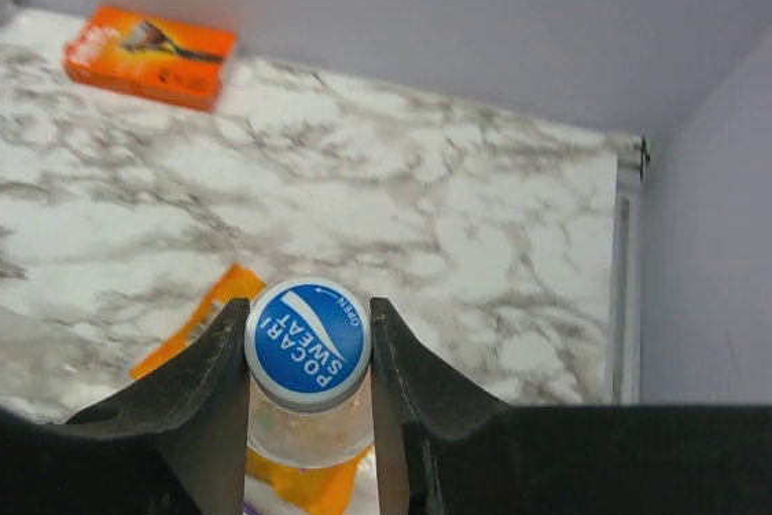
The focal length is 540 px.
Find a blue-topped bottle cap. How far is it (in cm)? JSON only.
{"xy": [307, 339], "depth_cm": 12.2}
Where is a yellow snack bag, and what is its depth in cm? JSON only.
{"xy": [322, 492], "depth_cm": 40.3}
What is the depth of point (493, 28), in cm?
53.1
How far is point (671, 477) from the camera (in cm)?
3.1
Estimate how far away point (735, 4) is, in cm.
44.6
